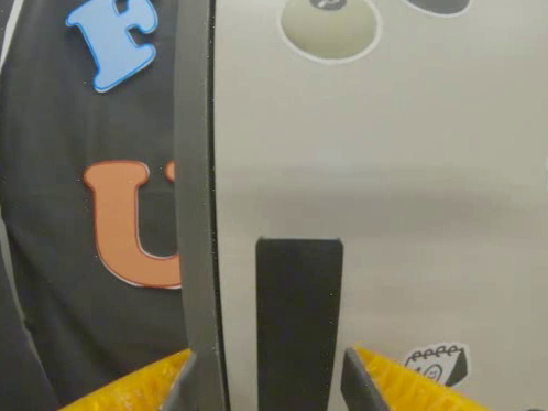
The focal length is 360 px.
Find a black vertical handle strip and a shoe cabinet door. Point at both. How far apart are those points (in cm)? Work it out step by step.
Black vertical handle strip: pixel (297, 342), depth ≈ 15.3 cm
Shoe cabinet door: pixel (448, 177), depth ≈ 13.6 cm
Offset in the image plane ≈ 10.4 cm
Depth offset = 15.3 − 13.6 = 1.7 cm
Straight-line distance = √(offset in the image plane² + depth offset²) = √(10.4² + 1.7²) = 10.5 cm
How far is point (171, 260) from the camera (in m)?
0.705
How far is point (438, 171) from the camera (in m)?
0.137
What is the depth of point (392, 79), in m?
0.132
